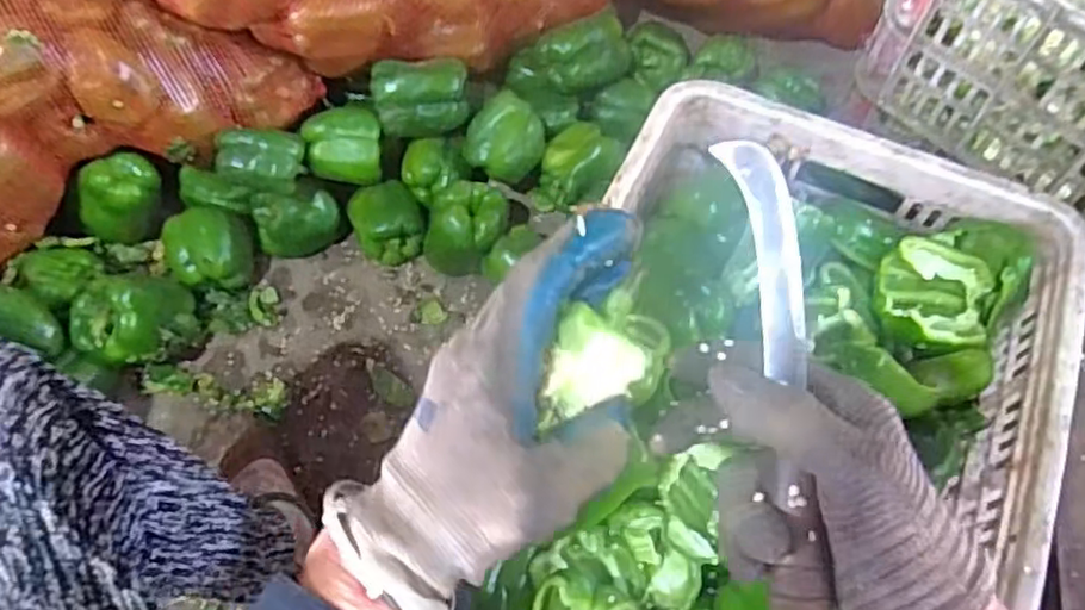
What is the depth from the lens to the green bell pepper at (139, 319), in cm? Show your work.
Opposite edges: (68, 321), (197, 321)
Real size parallel to the image plane ≈ 13.1 cm
Size in the image = 197 - 68 = 129 px
Focal length ≈ 800 px
Depth = focal length × real size / size in the image = 800 × 13.1 / 129 = 81.2 cm
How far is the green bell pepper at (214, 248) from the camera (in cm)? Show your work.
Opposite edges: (163, 248), (255, 248)
Real size parallel to the image plane ≈ 10.1 cm
Size in the image = 255 - 163 = 92 px
Depth = focal length × real size / size in the image = 800 × 10.1 / 92 = 87.8 cm
